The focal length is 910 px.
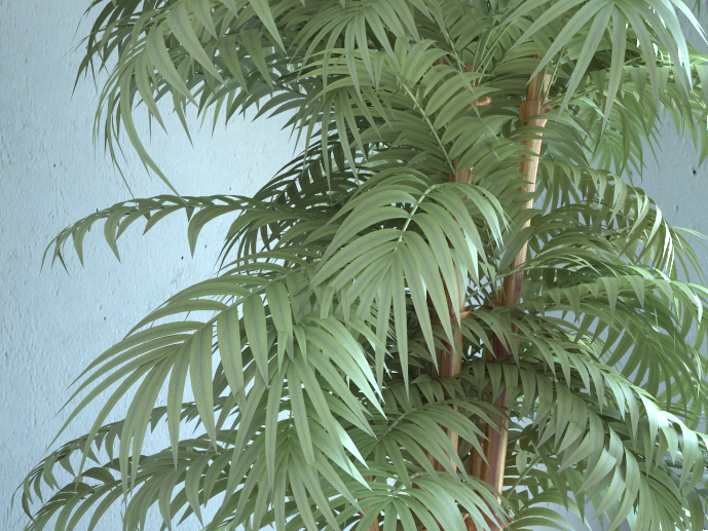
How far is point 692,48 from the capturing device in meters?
1.28

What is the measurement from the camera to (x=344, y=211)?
2.80ft

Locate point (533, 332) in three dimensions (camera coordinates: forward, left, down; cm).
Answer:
(101, -20, 7)

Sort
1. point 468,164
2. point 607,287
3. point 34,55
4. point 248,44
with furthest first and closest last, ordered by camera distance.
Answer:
point 34,55, point 468,164, point 607,287, point 248,44

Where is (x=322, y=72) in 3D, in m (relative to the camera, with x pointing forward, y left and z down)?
(0.85, 0.03, -0.18)

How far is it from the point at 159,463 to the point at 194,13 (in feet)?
1.43

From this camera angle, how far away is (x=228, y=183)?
2.09m

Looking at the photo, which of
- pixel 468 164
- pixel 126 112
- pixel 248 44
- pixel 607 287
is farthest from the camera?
pixel 468 164

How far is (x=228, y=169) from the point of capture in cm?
209

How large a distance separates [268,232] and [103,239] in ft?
1.30

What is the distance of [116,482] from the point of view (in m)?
1.02

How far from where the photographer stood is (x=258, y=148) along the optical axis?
2133mm

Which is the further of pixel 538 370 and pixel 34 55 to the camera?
pixel 34 55

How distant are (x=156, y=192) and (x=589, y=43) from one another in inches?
57.2

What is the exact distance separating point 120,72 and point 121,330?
51.4 inches

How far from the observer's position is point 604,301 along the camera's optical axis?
41.9 inches

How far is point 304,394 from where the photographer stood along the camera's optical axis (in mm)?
783

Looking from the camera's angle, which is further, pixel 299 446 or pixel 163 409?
pixel 163 409

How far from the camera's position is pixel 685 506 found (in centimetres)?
128

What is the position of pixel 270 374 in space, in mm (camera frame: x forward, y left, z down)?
(725, 66, 86)

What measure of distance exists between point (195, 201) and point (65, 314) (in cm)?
97

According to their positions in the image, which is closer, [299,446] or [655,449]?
[299,446]

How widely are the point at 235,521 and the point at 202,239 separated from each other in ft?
4.61
